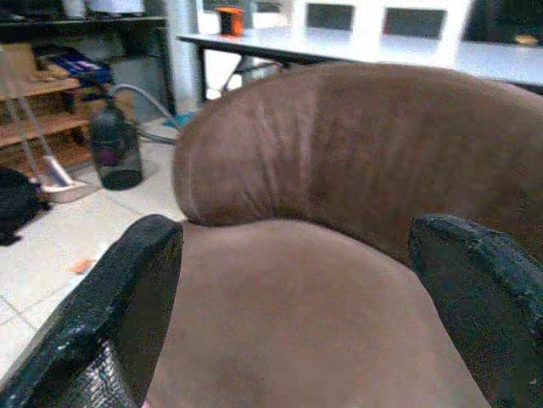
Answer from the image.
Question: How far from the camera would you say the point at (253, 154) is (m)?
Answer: The estimated depth of the point at (253, 154) from the camera is 0.741 m.

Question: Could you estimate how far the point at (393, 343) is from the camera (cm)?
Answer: The z-distance from the camera to the point at (393, 343) is 51.8 cm.

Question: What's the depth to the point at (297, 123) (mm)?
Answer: The estimated depth of the point at (297, 123) from the camera is 743 mm.

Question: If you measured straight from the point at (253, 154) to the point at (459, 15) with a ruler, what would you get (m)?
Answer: Measured point to point, the point at (253, 154) and the point at (459, 15) are 1.135 m apart.

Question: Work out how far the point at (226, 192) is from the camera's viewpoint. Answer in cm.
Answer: Measured from the camera, the point at (226, 192) is 74.5 cm away.

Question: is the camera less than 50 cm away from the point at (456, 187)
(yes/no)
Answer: No.

